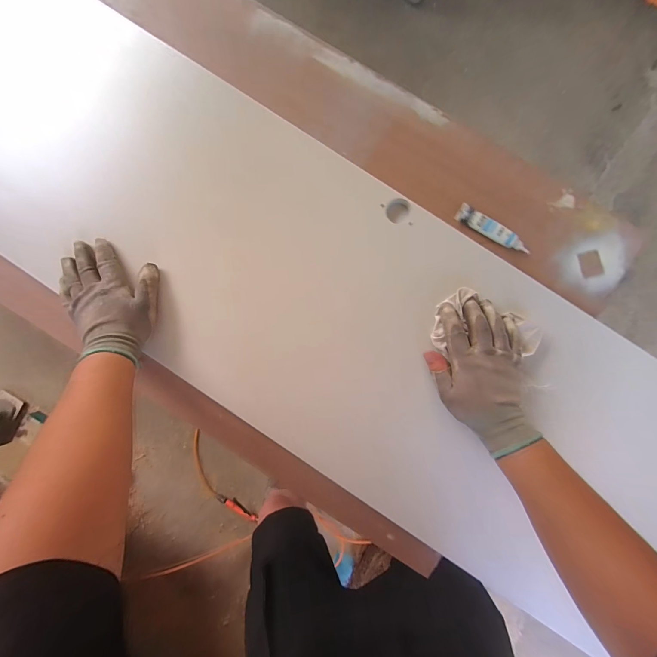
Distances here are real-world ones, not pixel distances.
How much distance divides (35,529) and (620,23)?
2012 millimetres

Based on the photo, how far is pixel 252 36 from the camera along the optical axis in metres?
0.411

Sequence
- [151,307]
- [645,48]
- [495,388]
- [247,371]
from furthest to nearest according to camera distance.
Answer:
[645,48], [247,371], [151,307], [495,388]

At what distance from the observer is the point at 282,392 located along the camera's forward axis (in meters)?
0.481

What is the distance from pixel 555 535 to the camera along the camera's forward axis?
296mm

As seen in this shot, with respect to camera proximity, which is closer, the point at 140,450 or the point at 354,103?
the point at 354,103

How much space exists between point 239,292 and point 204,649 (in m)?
1.461

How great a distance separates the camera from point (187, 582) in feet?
3.784

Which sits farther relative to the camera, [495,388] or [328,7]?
[328,7]

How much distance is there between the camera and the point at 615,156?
103.4 centimetres

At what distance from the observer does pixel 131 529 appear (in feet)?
3.700

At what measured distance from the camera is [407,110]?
416 mm

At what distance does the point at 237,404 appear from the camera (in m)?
0.452

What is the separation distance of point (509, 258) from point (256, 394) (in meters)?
0.442

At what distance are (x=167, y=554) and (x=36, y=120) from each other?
145.9 centimetres

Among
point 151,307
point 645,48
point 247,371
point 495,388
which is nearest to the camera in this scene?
point 495,388

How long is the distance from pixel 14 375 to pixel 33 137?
4.531ft

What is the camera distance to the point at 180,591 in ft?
3.744

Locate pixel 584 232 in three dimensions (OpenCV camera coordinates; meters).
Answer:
(0.371, -0.139, 0.406)

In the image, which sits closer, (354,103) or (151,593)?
(354,103)

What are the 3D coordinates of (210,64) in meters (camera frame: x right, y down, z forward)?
(-0.176, -0.393, 0.417)

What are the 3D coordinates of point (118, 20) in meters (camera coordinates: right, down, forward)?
(-0.303, -0.443, 0.403)

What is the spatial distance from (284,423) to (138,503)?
114.0cm
